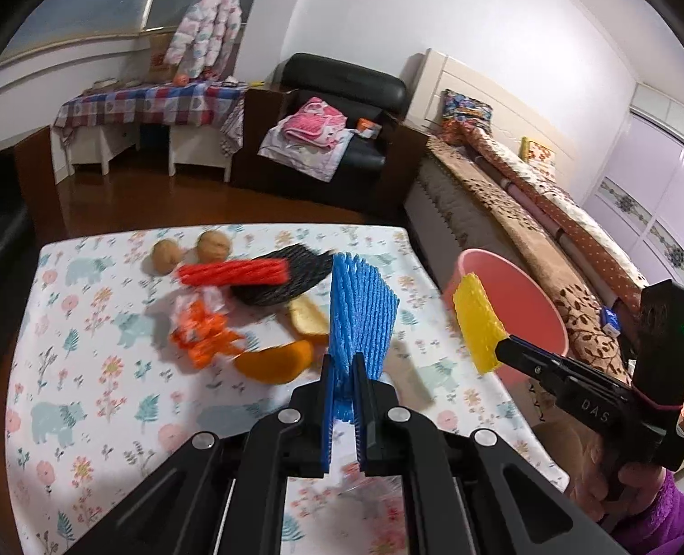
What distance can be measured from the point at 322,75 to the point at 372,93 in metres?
0.337

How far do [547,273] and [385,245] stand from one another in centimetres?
48.1

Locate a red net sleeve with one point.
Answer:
[234,273]

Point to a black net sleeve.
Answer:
(308, 269)

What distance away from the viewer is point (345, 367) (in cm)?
11.5

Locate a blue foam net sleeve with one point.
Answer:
(363, 312)

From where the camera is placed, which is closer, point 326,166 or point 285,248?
point 285,248

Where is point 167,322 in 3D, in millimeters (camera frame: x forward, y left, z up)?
(211, 156, -38)

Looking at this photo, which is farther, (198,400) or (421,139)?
(421,139)

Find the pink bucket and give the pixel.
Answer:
(514, 321)

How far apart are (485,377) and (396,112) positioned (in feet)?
5.864

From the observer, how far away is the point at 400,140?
1216 mm

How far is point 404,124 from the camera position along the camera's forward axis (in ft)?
3.828

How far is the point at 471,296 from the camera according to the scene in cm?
20.4

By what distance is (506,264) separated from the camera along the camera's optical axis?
429mm

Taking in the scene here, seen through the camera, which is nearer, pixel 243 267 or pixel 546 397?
pixel 243 267

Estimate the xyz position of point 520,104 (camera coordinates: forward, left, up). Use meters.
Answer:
(1.501, -1.350, 1.357)

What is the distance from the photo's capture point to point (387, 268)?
36.3 centimetres

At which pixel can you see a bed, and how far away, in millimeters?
(550, 221), 790 millimeters

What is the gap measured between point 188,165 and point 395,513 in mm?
1835

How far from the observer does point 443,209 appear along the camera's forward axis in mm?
1089

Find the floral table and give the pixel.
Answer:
[98, 348]

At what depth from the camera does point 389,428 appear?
0.233ft
